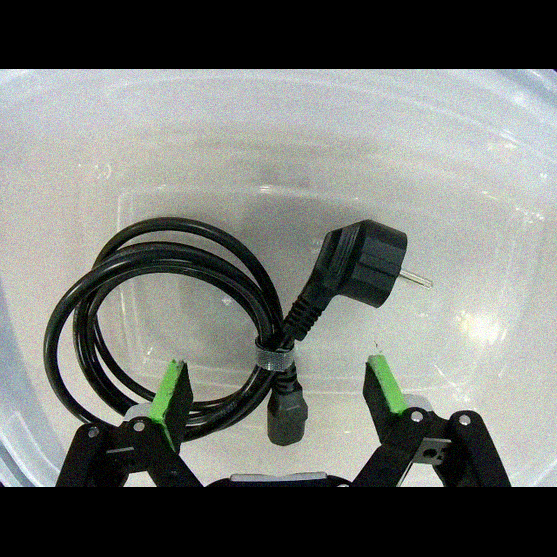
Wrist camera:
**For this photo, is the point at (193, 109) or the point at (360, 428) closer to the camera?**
the point at (193, 109)

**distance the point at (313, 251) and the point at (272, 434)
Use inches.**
about 4.3 inches

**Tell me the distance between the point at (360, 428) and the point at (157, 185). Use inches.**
about 8.6 inches

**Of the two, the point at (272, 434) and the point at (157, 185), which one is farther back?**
the point at (272, 434)

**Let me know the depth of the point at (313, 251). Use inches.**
about 6.4 inches

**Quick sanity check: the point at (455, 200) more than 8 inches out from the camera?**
no

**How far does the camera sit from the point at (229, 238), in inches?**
about 5.9 inches

